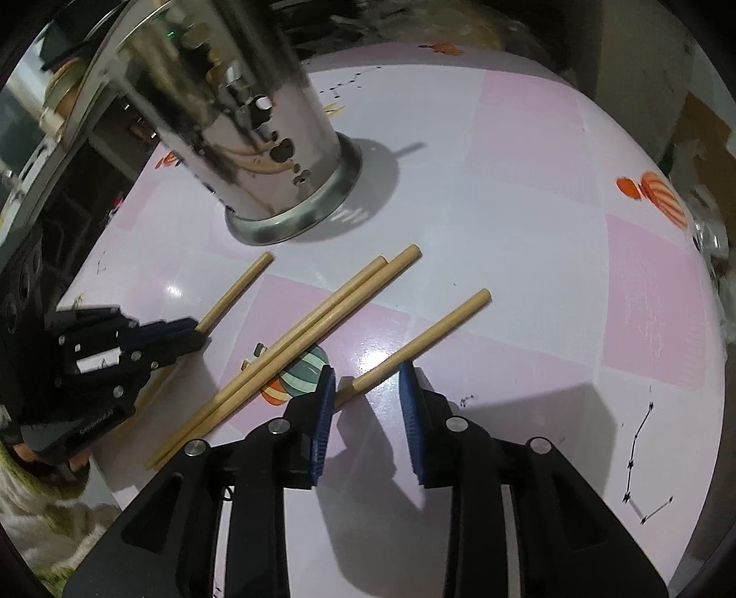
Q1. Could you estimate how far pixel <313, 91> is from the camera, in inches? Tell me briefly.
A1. The camera is separated from pixel <313, 91> by 5.4 in.

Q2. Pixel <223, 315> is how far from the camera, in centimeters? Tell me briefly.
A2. Looking through the camera, pixel <223, 315> is about 17.6 cm away.

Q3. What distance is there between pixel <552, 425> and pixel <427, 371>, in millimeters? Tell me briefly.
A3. Straight-line distance, pixel <552, 425> to pixel <427, 371>: 69 mm.

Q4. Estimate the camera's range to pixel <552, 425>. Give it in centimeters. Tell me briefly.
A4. Relative to the camera, pixel <552, 425> sits at a depth of 10.1 cm.

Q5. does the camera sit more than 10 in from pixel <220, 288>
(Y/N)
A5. N

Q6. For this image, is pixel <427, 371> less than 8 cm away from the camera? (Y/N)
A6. N

